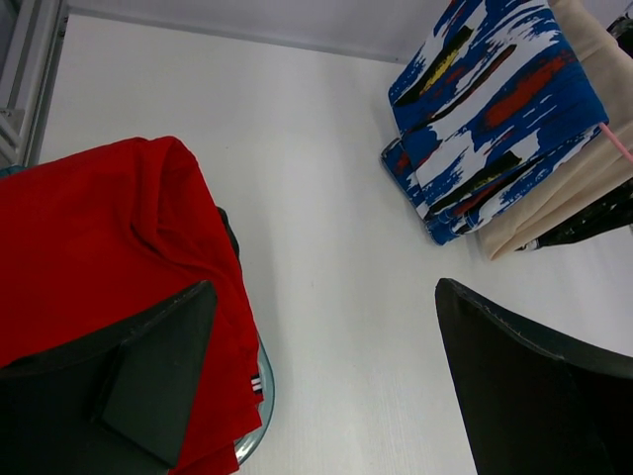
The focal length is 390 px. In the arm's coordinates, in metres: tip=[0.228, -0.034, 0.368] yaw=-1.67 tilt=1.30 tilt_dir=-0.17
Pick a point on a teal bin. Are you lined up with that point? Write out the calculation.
Teal bin: pixel (267, 390)
Going straight down, the gripper lands at: (257, 363)
Error right in the picture: about 0.013 m
Error up in the picture: about -0.025 m
Picture right, in the arm's axes = (cos(yaw), sin(yaw)) = (cos(-1.67), sin(-1.67)) = (-0.099, -0.995)
Picture up, in the arm's axes = (-sin(yaw), cos(yaw)) = (0.995, -0.099)
Move = error right * picture right + error up * picture up = 0.013 * (-0.099, -0.995) + (-0.025) * (0.995, -0.099) = (-0.026, -0.010) m
Goal = tip + move = (0.228, -0.034) + (-0.026, -0.010) = (0.202, -0.044) m
Distance to move = sqrt((-0.026)^2 + (-0.010)^2) = 0.028 m
Lined up (within 0.02 m)? 0.028 >= 0.02, so no
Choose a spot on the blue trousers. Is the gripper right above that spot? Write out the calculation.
Blue trousers: pixel (495, 110)
Going straight down, the gripper lands at: (257, 363)
Error right in the picture: about 0.232 m
Error up in the picture: about 0.264 m
Picture right, in the arm's axes = (cos(yaw), sin(yaw)) = (cos(-1.67), sin(-1.67)) = (-0.099, -0.995)
Picture up, in the arm's axes = (-sin(yaw), cos(yaw)) = (0.995, -0.099)
Move = error right * picture right + error up * picture up = 0.232 * (-0.099, -0.995) + 0.264 * (0.995, -0.099) = (0.240, -0.257) m
Goal = tip + move = (0.228, -0.034) + (0.240, -0.257) = (0.468, -0.291) m
Distance to move = sqrt(0.240^2 + (-0.257)^2) = 0.352 m
Lined up (within 0.02 m)? 0.352 >= 0.02, so no
